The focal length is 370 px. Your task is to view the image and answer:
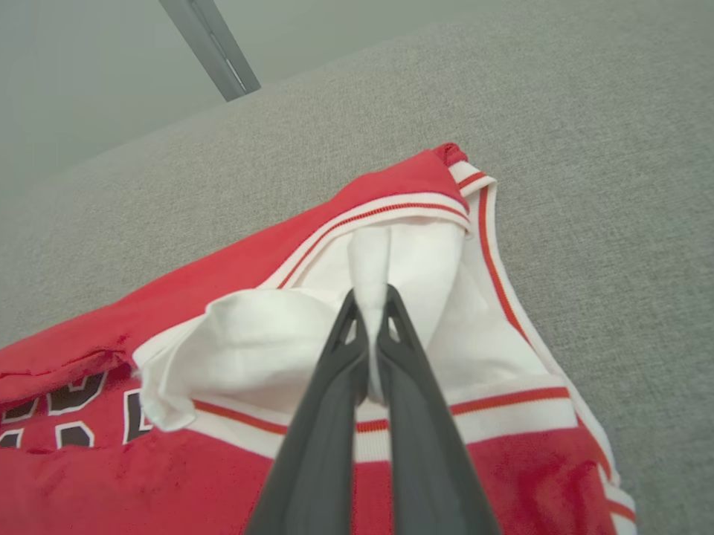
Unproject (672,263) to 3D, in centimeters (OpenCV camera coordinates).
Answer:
(12.7, -0.2, 14.4)

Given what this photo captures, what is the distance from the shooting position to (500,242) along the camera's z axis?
0.560 feet

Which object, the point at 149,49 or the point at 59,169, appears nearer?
the point at 149,49

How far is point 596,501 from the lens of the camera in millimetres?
96

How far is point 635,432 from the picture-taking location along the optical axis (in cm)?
11.9

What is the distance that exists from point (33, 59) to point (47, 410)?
709 millimetres

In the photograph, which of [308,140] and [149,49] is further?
[149,49]

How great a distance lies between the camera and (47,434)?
0.613 feet

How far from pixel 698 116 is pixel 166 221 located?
1.071 feet

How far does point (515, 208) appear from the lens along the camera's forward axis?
179mm

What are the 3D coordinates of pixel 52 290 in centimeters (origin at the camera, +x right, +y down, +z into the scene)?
(-22.0, 1.7, 25.9)

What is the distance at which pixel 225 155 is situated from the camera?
0.292 m

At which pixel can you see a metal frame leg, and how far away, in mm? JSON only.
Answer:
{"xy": [209, 48], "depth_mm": 612}

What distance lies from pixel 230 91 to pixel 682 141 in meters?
0.688

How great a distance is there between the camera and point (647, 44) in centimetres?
22.6

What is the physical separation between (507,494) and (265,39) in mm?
711

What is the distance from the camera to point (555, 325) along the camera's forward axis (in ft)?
0.472

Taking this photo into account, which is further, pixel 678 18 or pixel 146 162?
pixel 146 162
